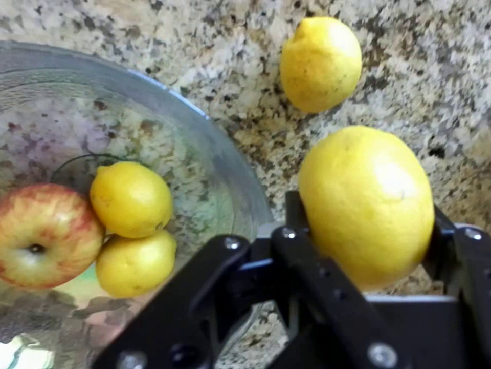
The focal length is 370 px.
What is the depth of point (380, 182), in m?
0.130
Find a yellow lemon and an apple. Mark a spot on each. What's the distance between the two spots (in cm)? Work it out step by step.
Yellow lemon: at (129, 190), depth ≈ 28.2 cm
Apple: at (43, 229), depth ≈ 26.8 cm
Offset in the image plane ≈ 6.2 cm
Depth offset = 28.2 - 26.8 = 1.4 cm
Distance = √(offset in the image plane² + depth offset²) = √(6.2² + 1.4²) = 6.4 cm
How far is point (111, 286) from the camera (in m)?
0.310
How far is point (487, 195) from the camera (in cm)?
42.0
